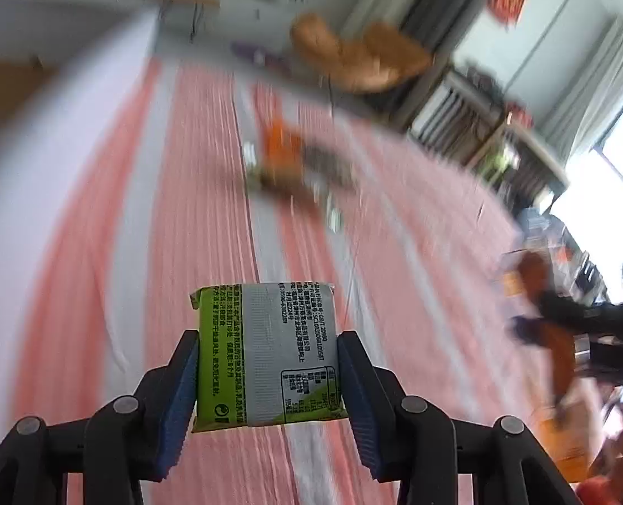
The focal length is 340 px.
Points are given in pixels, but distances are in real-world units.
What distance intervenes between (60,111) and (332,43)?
81.15 inches

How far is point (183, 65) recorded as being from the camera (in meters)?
0.44

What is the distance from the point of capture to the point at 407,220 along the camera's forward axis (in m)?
0.45

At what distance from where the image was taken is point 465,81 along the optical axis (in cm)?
201.0

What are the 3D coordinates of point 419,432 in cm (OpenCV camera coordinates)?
(2.6, 4.1, 7.0)

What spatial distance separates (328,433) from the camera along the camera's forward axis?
0.21 m

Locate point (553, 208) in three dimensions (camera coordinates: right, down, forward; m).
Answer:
(2.281, -0.397, 2.596)

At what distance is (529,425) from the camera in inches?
12.38

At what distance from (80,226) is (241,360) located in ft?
0.60

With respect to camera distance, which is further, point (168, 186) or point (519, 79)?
point (519, 79)

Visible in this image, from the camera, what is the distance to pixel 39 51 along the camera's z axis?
28.4cm

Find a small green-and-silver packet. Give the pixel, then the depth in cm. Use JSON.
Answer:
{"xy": [267, 354], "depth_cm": 10.9}

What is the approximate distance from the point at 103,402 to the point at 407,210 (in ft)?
1.40

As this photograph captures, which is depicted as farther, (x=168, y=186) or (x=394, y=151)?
(x=394, y=151)

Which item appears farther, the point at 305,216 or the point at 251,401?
the point at 305,216

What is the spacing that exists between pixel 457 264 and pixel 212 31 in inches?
98.39

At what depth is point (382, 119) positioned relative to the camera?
2.46 meters

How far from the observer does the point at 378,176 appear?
490mm
